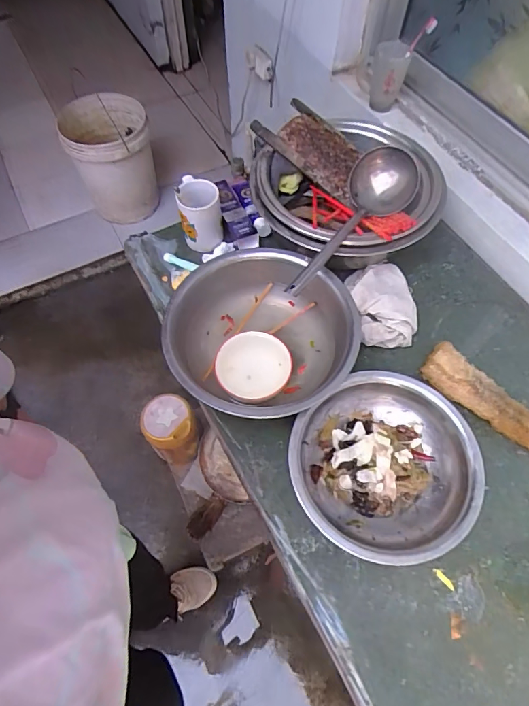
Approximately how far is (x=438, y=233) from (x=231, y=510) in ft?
2.726

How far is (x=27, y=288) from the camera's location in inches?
65.82

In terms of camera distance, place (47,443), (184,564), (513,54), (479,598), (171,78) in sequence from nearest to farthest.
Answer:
(47,443)
(479,598)
(513,54)
(184,564)
(171,78)

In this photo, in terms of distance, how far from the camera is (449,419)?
647mm

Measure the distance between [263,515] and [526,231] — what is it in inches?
28.71

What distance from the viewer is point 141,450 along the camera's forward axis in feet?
4.466

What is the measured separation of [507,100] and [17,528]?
105.4 cm

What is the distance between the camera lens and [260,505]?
663mm

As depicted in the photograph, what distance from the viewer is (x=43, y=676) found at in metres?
0.232

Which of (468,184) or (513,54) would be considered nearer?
(513,54)

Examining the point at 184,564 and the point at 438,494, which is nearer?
the point at 438,494

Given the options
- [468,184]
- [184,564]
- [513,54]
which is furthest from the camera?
[184,564]

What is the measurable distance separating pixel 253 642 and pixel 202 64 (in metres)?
2.749

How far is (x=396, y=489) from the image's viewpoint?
2.134 ft

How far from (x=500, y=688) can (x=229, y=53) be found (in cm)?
195.6

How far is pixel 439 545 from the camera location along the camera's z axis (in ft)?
1.863

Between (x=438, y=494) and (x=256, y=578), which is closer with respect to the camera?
(x=438, y=494)

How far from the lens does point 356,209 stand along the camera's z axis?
795 mm

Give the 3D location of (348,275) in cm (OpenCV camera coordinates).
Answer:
(16.8, -15.6, 85.1)

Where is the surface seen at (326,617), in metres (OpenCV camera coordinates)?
(0.086, 0.366, 0.588)

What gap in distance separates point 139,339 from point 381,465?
1.163 metres

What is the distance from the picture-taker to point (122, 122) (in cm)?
166.1

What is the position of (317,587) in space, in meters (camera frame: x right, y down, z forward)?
(0.076, 0.334, 0.603)
